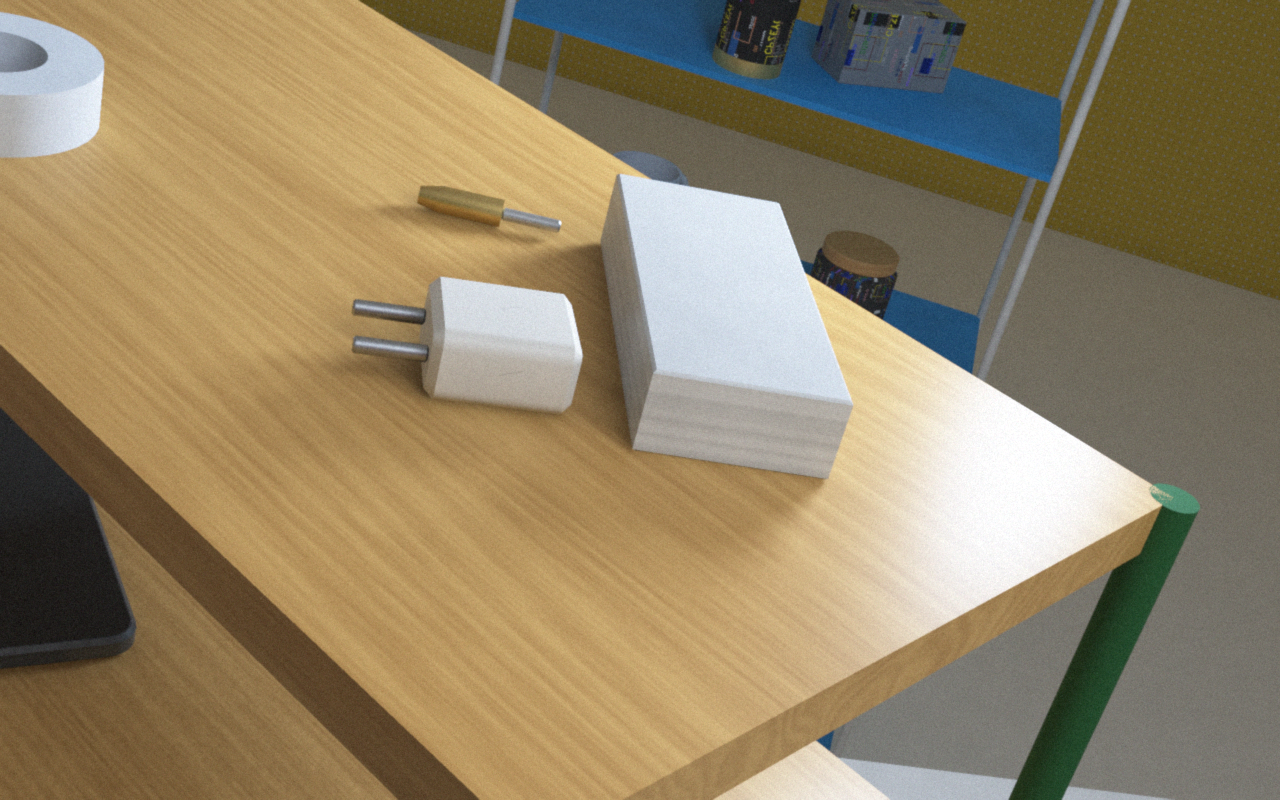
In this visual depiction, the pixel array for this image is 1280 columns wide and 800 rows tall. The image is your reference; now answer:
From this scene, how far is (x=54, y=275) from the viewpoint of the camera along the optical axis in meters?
0.44

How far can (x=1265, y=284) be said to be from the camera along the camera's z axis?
12.483 feet

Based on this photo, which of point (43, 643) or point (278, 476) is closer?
point (278, 476)

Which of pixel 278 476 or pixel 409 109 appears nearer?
pixel 278 476

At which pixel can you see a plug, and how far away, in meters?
[479, 208], 0.522 meters

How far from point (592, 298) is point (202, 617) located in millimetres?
180

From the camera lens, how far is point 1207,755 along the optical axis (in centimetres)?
231.2

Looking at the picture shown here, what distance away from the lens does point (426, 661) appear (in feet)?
1.14

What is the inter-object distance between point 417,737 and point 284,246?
0.650ft

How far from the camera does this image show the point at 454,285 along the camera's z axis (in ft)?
1.46

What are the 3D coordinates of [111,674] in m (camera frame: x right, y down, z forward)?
(-0.164, 0.085, 0.541)

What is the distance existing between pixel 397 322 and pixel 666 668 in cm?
14.4

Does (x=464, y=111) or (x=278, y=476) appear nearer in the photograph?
(x=278, y=476)

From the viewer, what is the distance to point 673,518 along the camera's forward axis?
1.354 feet

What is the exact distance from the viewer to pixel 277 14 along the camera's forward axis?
2.101 ft

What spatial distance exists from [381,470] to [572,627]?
2.55 inches

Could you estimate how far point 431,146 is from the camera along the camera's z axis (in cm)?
56.9

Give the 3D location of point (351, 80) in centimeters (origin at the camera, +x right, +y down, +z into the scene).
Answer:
(-10.0, -11.0, 60.2)
